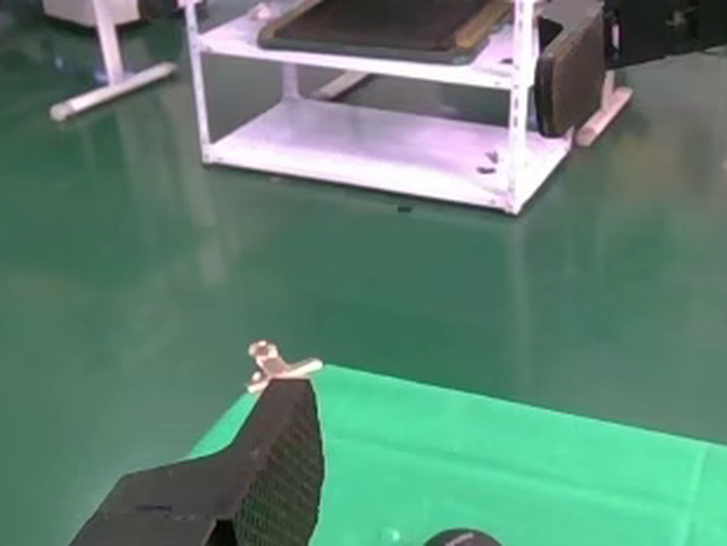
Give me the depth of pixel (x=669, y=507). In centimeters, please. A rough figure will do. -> about 83 centimeters
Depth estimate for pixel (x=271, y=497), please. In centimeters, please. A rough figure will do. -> about 14 centimeters
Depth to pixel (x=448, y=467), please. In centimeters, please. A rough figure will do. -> about 90 centimeters
